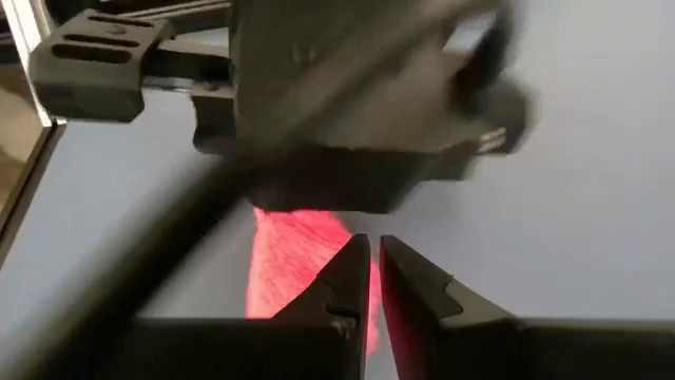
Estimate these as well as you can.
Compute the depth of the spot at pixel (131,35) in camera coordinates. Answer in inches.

Looks like 4.8 inches.

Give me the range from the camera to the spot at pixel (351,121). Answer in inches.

3.3 inches from the camera.

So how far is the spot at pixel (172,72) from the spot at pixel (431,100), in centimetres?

About 9.2 centimetres, straight-line.

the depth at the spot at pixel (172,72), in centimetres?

I'd say 12.1 centimetres.

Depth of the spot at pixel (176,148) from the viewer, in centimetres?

I'd say 25.6 centimetres.

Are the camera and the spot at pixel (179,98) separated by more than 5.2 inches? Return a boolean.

true

